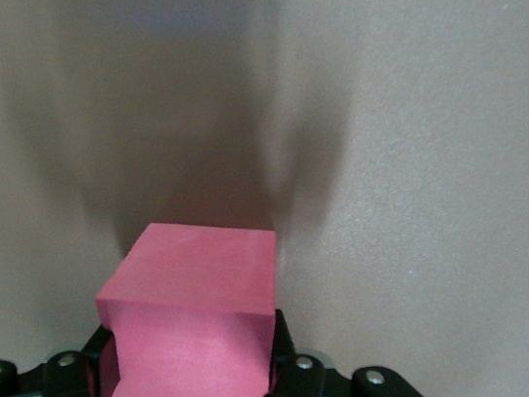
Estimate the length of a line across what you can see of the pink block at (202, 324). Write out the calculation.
Real span: about 5.7 cm
Endpoints: (104, 324), (273, 324)
Apparent span = 273 - 104 = 169 px
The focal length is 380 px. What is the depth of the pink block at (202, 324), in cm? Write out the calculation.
Distance from the camera = focal length * real span / apparent span = 380 * 5.7 / 169 = 12.8 cm
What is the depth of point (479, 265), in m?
0.157
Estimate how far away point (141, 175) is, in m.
0.170
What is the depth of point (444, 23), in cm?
12.9
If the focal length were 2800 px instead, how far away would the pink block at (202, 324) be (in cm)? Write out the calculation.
Distance from the camera = focal length * real span / apparent span = 2800 * 5.7 / 169 = 94.4 cm
